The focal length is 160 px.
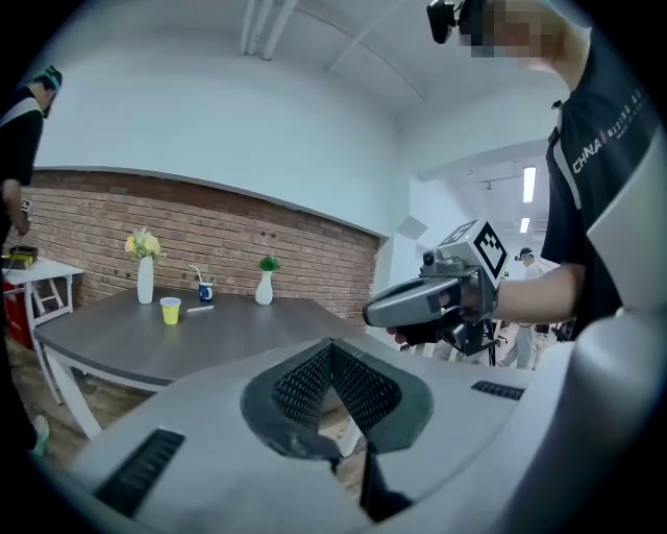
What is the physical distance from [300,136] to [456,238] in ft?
4.382

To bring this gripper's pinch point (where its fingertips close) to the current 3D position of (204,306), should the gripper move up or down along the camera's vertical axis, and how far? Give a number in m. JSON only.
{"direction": "down", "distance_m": 0.156}

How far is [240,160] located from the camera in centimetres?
80.9

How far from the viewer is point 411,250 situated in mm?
1645

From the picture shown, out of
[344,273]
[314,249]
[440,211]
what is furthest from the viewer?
[440,211]

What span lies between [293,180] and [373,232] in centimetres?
83.8

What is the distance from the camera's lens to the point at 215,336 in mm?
433

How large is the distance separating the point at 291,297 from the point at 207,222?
79.7cm

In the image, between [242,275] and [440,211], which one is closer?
[242,275]

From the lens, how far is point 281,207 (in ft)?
3.636

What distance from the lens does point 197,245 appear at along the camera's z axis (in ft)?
2.700

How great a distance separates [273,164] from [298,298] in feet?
3.285

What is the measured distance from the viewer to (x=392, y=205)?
153.0 centimetres

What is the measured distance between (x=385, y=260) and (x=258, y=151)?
56.35 inches

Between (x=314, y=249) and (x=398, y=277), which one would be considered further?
(x=398, y=277)

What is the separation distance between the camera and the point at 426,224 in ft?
5.010

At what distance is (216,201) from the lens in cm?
86.5

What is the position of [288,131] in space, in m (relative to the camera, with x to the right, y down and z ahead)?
(-0.338, -0.993, 0.951)

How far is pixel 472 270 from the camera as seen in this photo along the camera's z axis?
5.19 inches

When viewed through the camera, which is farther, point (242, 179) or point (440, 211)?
point (440, 211)

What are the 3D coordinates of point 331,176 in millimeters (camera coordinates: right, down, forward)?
(-11, -697, 1158)

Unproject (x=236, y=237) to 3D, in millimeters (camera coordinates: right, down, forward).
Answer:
(-655, -182, 956)

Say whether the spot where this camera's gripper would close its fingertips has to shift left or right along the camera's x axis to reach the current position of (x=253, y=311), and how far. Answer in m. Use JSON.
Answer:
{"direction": "left", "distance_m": 0.426}

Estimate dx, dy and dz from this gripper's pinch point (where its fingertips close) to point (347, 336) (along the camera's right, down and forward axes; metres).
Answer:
(0.055, 0.267, 0.550)

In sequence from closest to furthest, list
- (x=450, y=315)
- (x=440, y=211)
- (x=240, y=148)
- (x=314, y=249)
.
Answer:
(x=450, y=315)
(x=240, y=148)
(x=314, y=249)
(x=440, y=211)

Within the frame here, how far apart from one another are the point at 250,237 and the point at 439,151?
6.268 ft

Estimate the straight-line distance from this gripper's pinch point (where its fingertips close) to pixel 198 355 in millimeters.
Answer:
468
